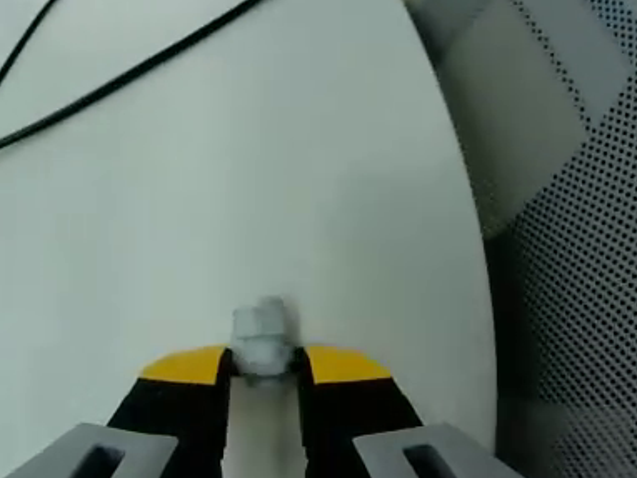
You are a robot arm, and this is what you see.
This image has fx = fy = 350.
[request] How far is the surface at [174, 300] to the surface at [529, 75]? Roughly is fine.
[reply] 8 in
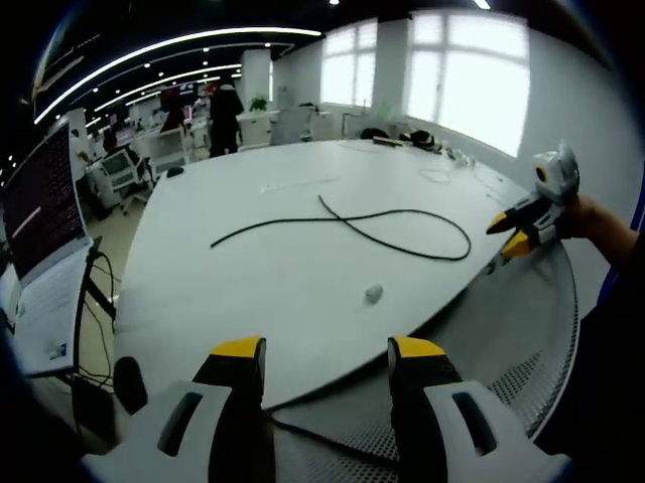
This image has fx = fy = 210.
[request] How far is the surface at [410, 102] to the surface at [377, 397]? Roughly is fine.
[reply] 120 in
